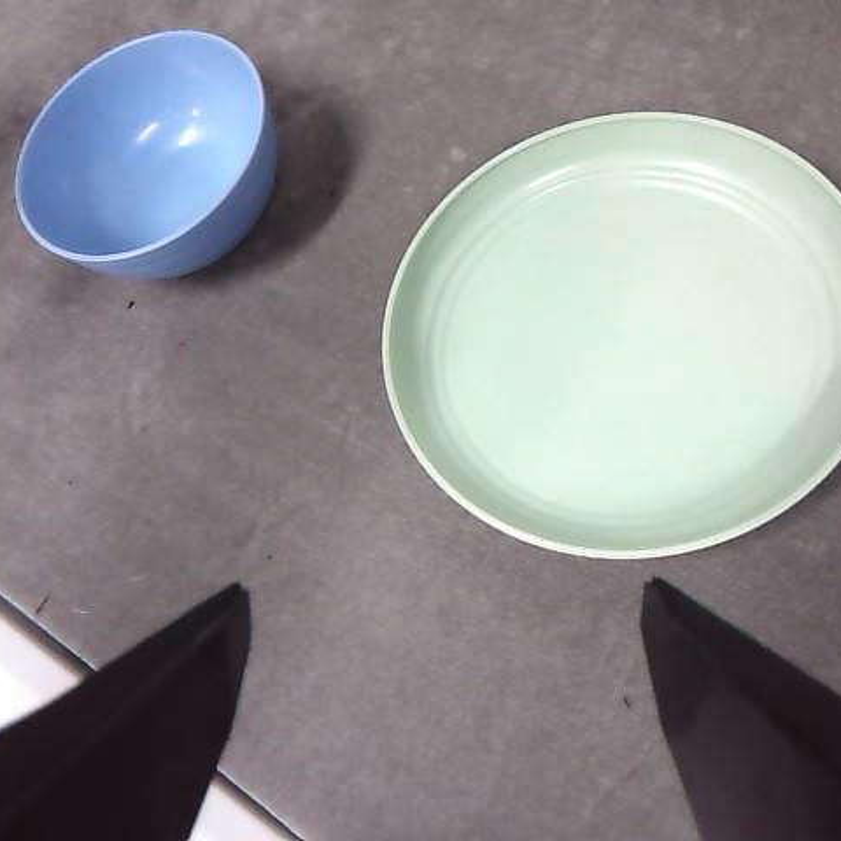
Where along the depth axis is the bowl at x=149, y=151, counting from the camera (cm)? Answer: 45.1 cm
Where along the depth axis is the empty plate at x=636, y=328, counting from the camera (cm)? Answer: 34.6 cm
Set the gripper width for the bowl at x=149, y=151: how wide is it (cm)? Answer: 13.4 cm
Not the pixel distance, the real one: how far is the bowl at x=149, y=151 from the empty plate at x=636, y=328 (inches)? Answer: 11.6 in
